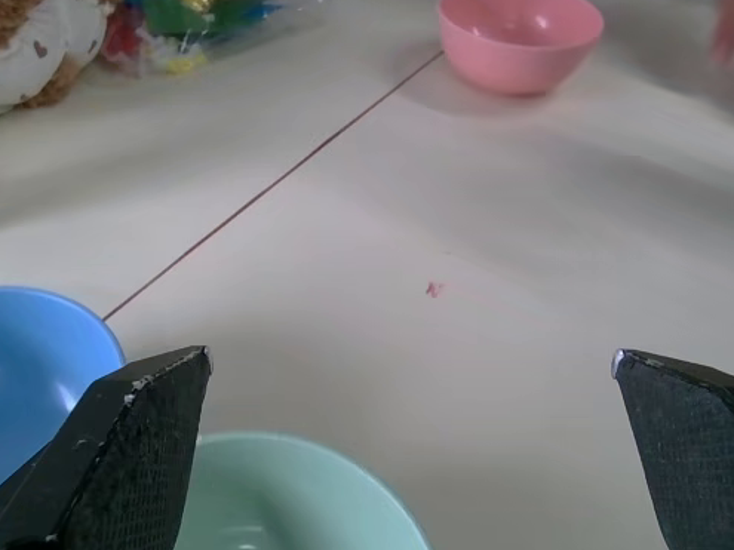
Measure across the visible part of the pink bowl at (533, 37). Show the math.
Actual size ≈ 10.8 cm
Endpoints: (442, 37), (599, 37)
Size in the image = 599 − 442 = 157 px
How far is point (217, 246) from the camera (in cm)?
32.6
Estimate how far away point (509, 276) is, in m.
0.32
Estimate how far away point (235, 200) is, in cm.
35.0
